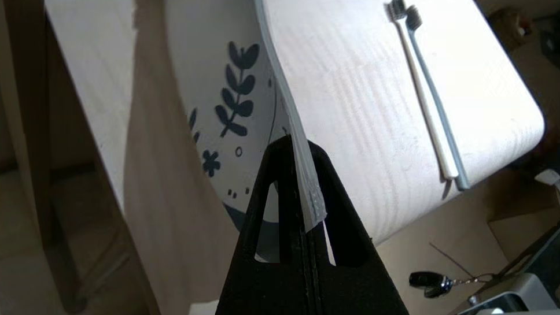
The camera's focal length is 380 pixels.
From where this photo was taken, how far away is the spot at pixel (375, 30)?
0.316 m
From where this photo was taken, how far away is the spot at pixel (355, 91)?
0.277 m
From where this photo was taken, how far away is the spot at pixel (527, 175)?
1.627 m
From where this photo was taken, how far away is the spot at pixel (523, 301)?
0.437 m
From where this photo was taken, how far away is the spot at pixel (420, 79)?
0.321 m
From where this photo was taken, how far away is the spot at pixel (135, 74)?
0.208 m
